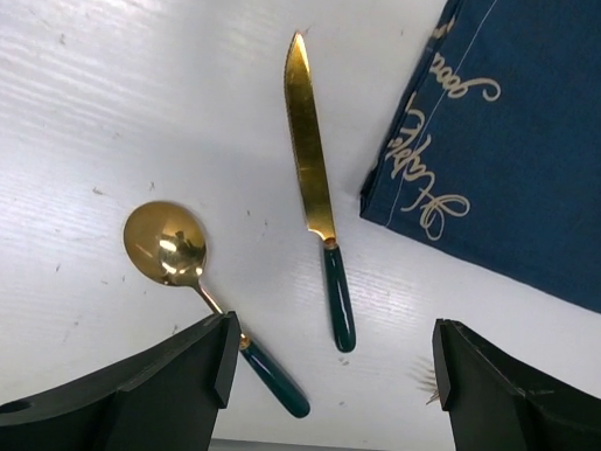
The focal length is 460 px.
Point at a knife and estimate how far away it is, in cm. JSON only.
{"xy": [298, 80], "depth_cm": 23.4}
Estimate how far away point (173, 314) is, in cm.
27.7
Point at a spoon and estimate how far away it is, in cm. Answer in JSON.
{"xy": [162, 236], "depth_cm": 25.0}
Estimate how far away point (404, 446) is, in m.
0.399
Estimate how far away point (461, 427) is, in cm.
12.1
